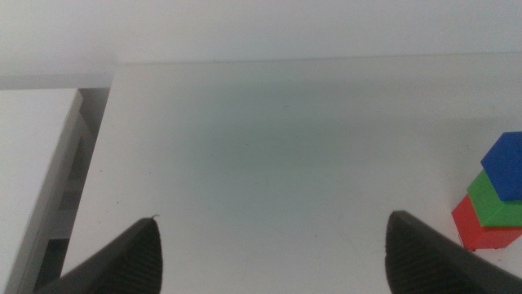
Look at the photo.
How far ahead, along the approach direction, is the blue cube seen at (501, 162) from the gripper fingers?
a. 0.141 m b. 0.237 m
b
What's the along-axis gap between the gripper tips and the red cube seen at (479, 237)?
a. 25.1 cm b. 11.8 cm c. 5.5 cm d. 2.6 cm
a
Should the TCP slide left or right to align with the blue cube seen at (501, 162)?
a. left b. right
b
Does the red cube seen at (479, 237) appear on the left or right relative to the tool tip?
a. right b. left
a
